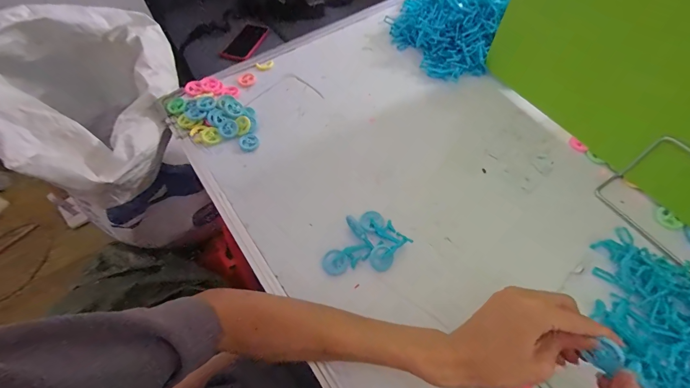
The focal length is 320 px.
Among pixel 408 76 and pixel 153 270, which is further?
pixel 153 270

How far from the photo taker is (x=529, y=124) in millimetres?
489

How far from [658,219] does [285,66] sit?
0.583 m

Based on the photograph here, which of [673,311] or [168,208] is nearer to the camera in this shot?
[673,311]

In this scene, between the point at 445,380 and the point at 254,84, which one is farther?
the point at 254,84

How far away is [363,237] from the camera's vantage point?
15.09 inches

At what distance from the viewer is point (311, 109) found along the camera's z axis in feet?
1.618

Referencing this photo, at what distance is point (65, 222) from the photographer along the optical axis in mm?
990

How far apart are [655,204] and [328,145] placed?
43.6cm

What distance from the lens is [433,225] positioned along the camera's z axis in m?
0.402

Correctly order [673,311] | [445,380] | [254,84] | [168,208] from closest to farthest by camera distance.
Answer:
[445,380], [673,311], [254,84], [168,208]

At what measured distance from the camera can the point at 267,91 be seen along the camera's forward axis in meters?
0.530

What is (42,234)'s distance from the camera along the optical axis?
996mm

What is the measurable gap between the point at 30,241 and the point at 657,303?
1.467 meters

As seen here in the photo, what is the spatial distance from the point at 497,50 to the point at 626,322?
414 millimetres

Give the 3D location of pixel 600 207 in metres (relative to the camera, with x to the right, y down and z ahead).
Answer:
(0.332, 0.018, 0.413)

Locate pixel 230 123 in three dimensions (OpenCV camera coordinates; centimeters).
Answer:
(-17.3, -10.7, 48.1)

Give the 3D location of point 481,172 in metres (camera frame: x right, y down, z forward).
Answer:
(0.192, -0.030, 0.447)

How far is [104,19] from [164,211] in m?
0.383

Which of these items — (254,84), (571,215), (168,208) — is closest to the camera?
(571,215)

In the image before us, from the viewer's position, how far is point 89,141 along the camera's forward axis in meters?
0.493

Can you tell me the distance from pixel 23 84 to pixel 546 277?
0.886m

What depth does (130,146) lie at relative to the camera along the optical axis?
450mm
